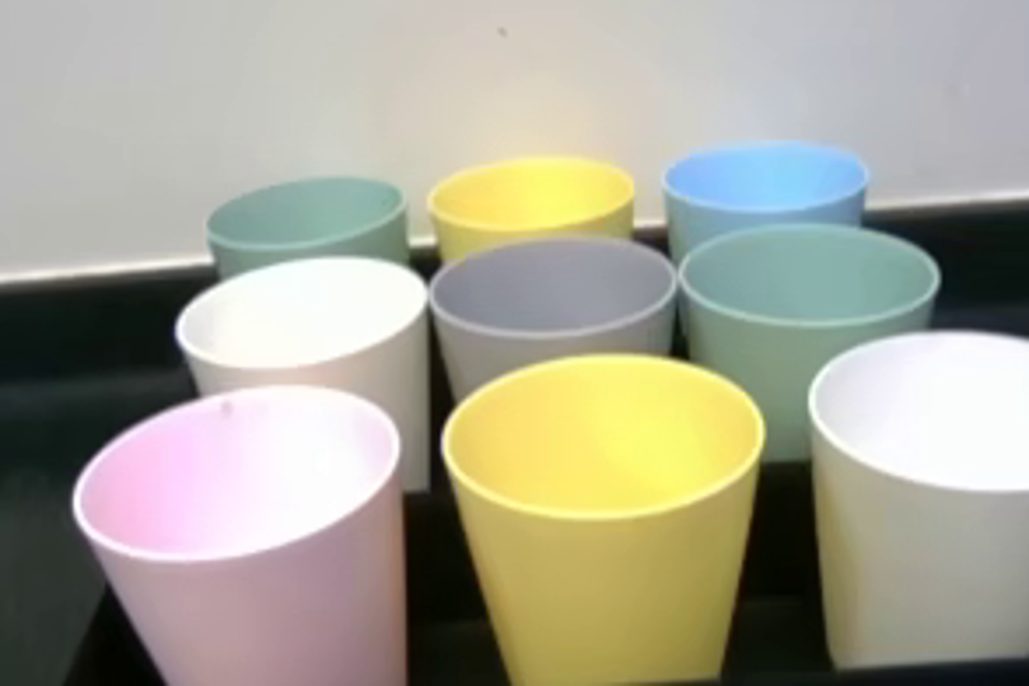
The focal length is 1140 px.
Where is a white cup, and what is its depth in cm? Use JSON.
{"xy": [978, 432], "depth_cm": 29.9}
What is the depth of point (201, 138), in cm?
45.8
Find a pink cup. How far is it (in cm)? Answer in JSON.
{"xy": [239, 491], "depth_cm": 30.0}
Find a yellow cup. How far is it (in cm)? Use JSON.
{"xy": [603, 442], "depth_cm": 31.2}
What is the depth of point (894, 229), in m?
0.472
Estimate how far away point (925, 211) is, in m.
0.474
